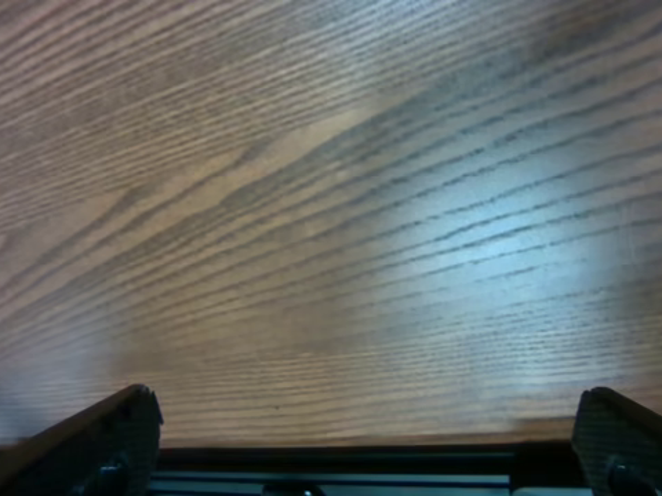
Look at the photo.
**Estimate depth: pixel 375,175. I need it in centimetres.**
18.0 cm.

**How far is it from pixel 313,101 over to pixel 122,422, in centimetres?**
12.7 cm.

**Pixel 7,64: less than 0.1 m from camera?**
No.

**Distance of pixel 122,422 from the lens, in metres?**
0.085 m.

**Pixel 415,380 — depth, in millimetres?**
240 mm.

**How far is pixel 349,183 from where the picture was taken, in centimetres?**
18.5 cm.

